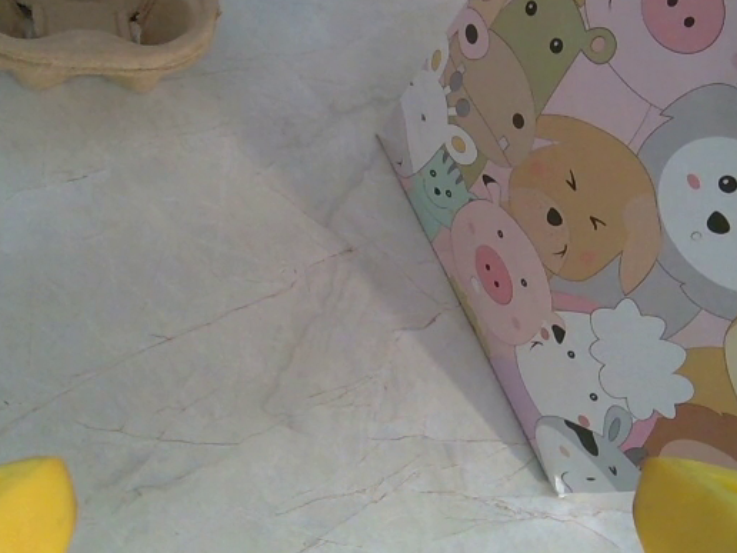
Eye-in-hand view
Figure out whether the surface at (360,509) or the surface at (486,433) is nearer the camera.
surface at (360,509)
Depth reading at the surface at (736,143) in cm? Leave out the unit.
16.1
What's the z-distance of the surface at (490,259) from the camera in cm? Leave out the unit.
25.8
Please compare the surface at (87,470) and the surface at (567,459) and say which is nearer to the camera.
surface at (87,470)
